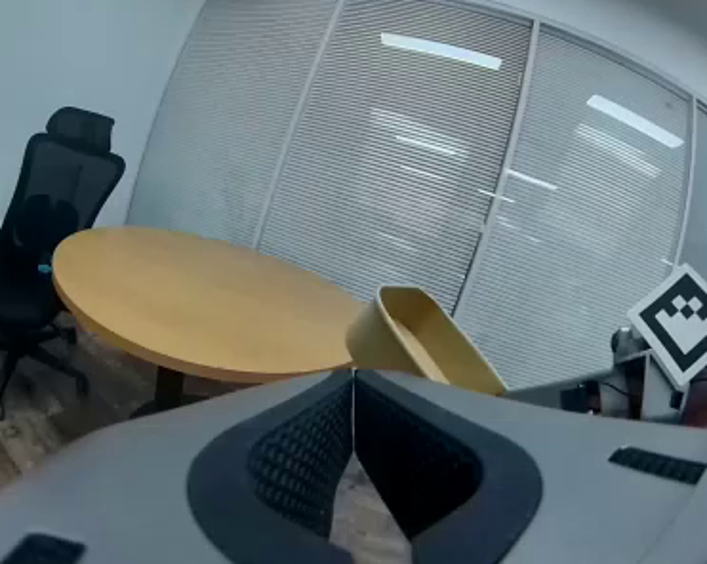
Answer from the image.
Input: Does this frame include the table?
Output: Yes.
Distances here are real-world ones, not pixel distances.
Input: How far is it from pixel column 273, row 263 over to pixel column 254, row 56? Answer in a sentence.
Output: It's about 136 centimeters.
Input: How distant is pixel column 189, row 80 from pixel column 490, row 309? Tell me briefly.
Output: Approximately 237 centimeters.
